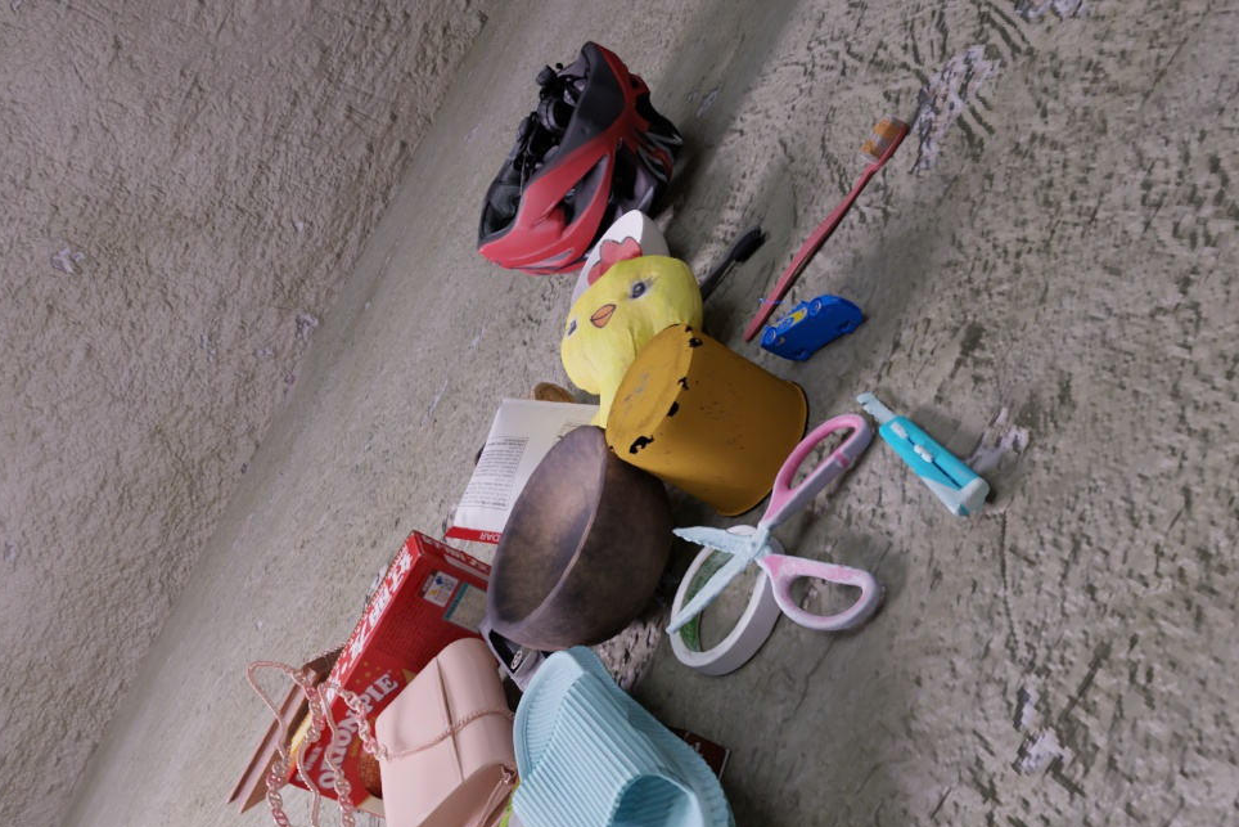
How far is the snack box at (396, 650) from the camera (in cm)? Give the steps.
Endpoints: (462, 550), (323, 795)
Physical span ~ 24.3 cm
Apparent span = sqrt((462 - 323)**2 + (795 - 550)**2) = 282 px
Focal length ~ 1180 px
Distance = focal length * physical span / apparent span = 1180 * 24.3 / 282 = 101.7 cm
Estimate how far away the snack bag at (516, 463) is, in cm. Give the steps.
Endpoints: (559, 401), (450, 539)
Physical span ~ 14.4 cm
Apparent span = sqrt((559 - 450)**2 + (539 - 401)**2) = 176 px
Distance = focal length * physical span / apparent span = 1180 * 14.4 / 176 = 96.5 cm
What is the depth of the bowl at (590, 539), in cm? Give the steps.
Endpoints: (603, 432), (501, 636)
Physical span ~ 16.1 cm
Apparent span = sqrt((603 - 501)**2 + (636 - 432)**2) = 228 px
Distance = focal length * physical span / apparent span = 1180 * 16.1 / 228 = 83.3 cm
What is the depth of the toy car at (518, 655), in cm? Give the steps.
Endpoints: (482, 619), (542, 664)
Physical span ~ 5.7 cm
Apparent span = sqrt((542 - 482)**2 + (664 - 619)**2) = 75 px
Distance = focal length * physical span / apparent span = 1180 * 5.7 / 75 = 89.7 cm
